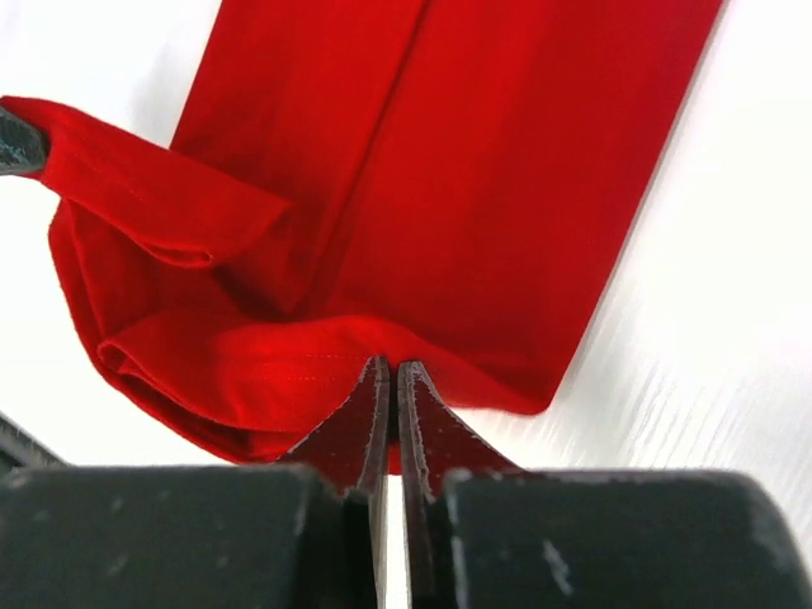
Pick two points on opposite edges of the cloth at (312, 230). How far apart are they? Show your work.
Physical span ≈ 22.1 cm
Edges: (50, 230), (627, 230)
Span in the image = 627 − 50 = 577 px
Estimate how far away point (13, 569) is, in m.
0.031
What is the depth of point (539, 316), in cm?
22.0
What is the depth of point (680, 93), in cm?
20.4
